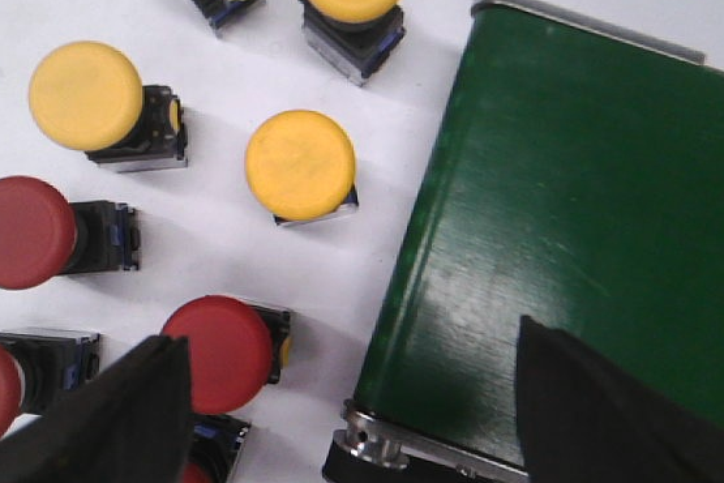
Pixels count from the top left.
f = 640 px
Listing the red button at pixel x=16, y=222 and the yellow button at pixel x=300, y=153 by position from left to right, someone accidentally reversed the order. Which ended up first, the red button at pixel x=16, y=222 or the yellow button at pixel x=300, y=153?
the yellow button
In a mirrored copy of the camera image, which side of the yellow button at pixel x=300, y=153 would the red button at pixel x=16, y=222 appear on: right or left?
right
